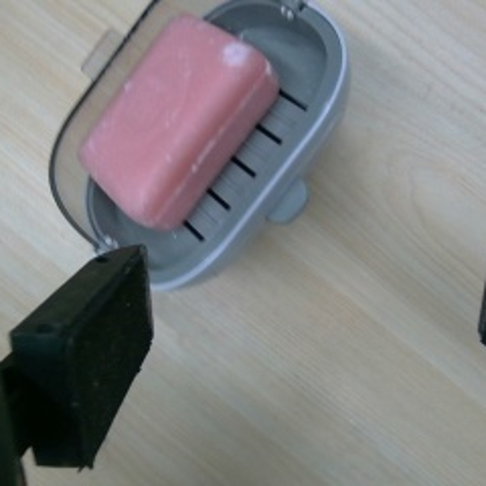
The physical width of the pink soap bar comes out to 4.7 centimeters.
The estimated length of the pink soap bar is 7.4 centimeters.
The pink soap bar sits 15.9 centimeters from the camera.
